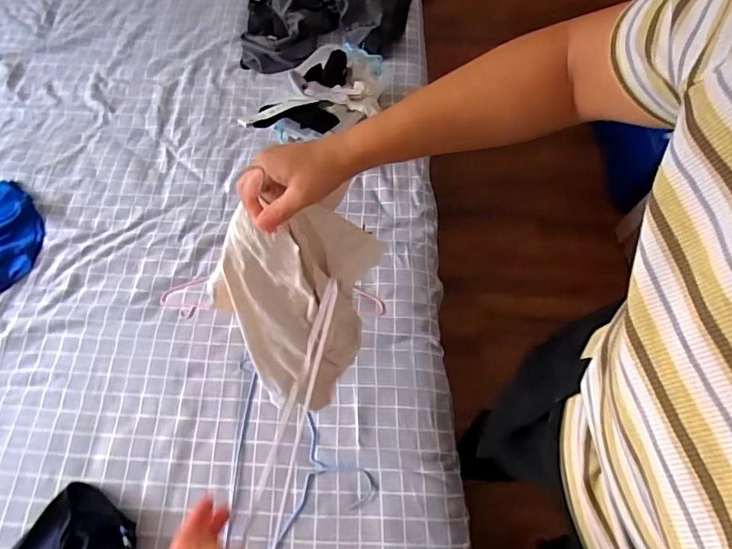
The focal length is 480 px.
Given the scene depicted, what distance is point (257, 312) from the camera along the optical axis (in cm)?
51.3

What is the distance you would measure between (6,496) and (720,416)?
973mm

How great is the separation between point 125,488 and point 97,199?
0.611 meters

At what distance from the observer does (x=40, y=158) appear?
3.534 feet

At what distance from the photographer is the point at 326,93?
3.228 feet

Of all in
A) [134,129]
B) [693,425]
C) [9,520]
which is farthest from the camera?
[134,129]

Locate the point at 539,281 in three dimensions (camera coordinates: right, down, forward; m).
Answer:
(0.543, 0.012, 1.554)

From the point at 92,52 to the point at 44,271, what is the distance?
0.669 metres

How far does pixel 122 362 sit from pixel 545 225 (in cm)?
133.9

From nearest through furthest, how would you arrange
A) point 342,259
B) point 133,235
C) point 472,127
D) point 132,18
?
1. point 472,127
2. point 342,259
3. point 133,235
4. point 132,18

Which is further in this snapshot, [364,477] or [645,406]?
[364,477]

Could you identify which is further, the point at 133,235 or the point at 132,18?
the point at 132,18

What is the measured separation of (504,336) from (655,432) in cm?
127.3

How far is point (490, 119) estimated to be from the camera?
411 millimetres

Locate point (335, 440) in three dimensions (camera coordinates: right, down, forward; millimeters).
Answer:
(-56, 279, 848)

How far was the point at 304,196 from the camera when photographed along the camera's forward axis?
424 mm

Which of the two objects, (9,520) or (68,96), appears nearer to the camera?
(9,520)

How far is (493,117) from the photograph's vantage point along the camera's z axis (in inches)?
16.12

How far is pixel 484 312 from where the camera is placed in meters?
1.529

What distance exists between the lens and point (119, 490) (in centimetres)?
80.2

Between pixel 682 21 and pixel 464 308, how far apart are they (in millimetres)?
1300

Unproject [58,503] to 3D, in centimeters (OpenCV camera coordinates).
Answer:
(-48.6, 35.5, 76.3)

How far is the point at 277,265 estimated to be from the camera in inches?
19.27
